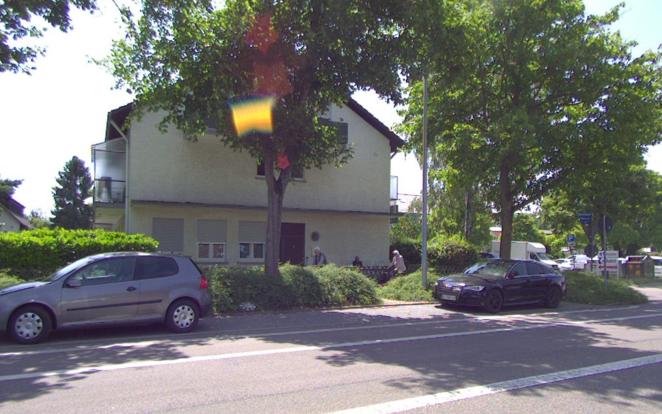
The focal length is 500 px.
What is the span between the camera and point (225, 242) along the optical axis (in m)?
20.8

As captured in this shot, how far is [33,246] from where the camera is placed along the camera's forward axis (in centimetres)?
1339

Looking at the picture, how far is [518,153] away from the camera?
19541 millimetres

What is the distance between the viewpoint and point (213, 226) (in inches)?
815

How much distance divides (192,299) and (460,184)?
1812 cm

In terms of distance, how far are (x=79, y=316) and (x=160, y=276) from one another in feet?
5.08

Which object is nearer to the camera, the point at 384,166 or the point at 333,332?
the point at 333,332

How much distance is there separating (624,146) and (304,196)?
1251 centimetres

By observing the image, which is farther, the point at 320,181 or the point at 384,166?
the point at 384,166

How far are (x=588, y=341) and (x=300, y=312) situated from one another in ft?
20.0

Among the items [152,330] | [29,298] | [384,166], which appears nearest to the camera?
[29,298]

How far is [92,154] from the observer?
19771mm

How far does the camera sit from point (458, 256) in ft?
75.7

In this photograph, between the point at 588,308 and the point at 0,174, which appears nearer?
the point at 588,308

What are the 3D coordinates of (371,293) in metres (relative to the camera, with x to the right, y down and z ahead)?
(1.18, 2.46, 14.67)

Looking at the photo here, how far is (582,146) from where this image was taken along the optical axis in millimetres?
19639

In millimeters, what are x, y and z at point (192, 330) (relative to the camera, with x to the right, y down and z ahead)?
(-2660, 2262, 9206)

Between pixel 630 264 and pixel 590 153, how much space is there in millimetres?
24421

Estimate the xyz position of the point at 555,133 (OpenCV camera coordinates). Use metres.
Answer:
(7.55, -2.35, 17.57)

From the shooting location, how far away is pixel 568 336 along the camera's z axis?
8.83 m

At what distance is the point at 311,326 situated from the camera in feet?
32.7

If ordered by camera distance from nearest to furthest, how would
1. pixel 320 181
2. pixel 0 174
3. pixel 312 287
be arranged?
1. pixel 312 287
2. pixel 320 181
3. pixel 0 174

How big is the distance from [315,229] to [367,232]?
275 centimetres
